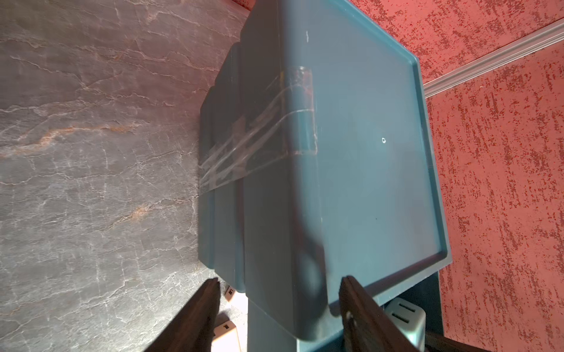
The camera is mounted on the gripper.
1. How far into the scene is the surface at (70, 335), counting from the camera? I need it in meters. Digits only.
0.197
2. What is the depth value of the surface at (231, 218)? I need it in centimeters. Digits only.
16.5
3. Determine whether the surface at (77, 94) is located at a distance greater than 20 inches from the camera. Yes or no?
no
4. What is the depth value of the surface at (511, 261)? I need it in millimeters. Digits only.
496
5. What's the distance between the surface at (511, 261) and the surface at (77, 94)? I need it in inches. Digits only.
35.8
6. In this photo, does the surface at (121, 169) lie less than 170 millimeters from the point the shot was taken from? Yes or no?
no
